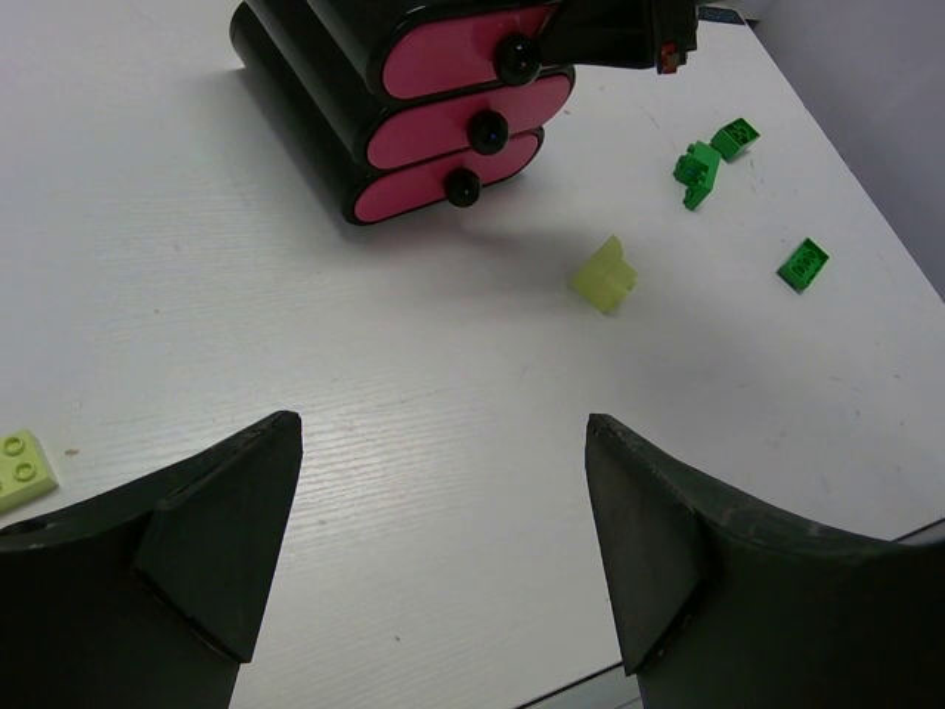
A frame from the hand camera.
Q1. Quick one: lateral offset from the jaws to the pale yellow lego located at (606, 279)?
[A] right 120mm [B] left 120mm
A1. [A]

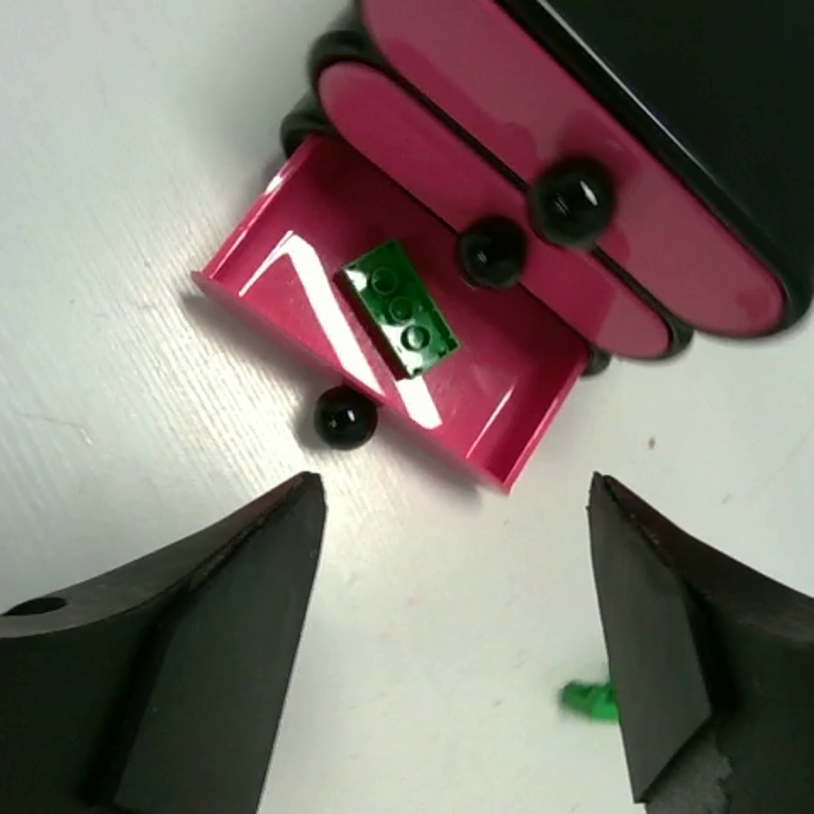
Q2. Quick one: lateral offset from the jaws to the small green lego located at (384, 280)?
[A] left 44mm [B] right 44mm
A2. [A]

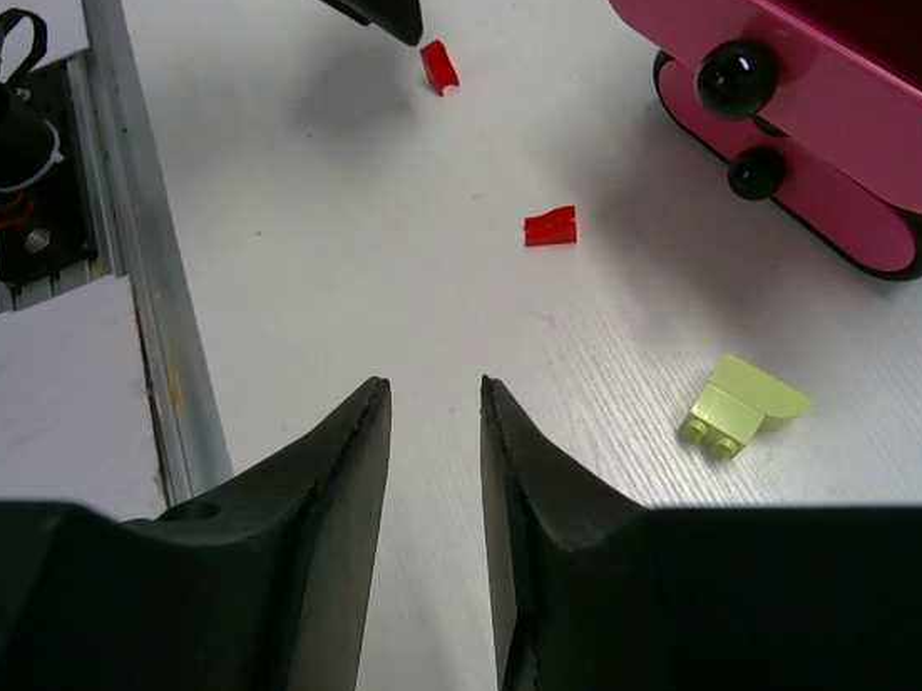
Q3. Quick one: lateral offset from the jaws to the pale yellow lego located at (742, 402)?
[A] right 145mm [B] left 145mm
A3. [A]

